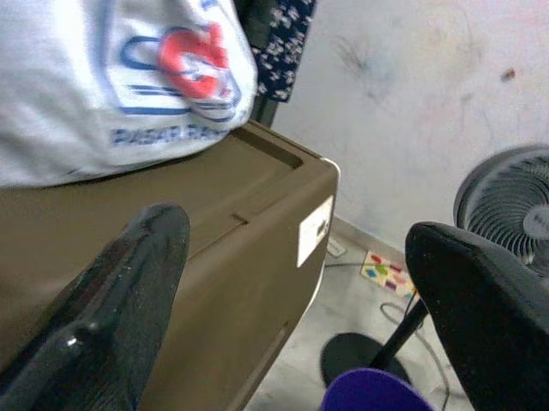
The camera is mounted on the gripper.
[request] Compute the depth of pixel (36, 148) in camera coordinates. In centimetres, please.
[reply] 22.9 cm.
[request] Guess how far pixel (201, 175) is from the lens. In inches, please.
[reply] 13.3 in.
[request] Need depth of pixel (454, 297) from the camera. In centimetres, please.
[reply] 7.9 cm.
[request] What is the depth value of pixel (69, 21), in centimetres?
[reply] 21.1 cm.
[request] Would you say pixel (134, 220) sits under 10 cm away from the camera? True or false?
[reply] True.
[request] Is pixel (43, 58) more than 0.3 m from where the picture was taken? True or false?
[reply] False.
